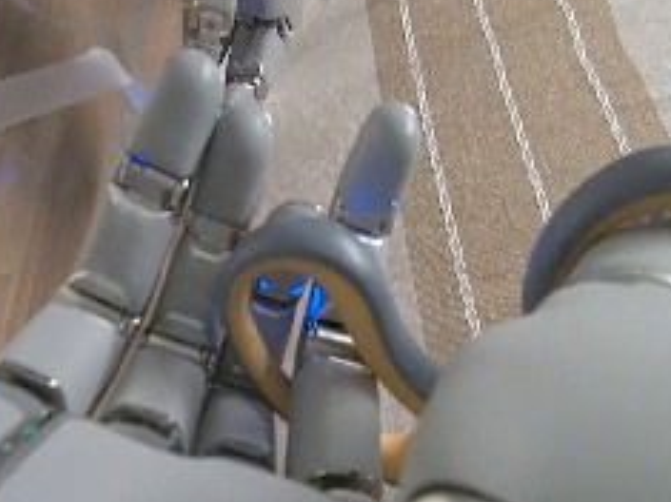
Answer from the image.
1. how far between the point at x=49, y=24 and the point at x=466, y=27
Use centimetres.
About 63.9 cm, straight-line.
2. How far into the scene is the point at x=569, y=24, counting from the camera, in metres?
It's about 0.893 m away.
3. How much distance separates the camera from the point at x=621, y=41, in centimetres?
I'd estimate 85.6 cm.
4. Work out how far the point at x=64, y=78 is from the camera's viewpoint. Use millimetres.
Roughly 453 mm from the viewpoint.
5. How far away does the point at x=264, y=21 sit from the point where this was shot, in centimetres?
Close to 40.7 cm.
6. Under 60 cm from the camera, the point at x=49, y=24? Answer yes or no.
yes
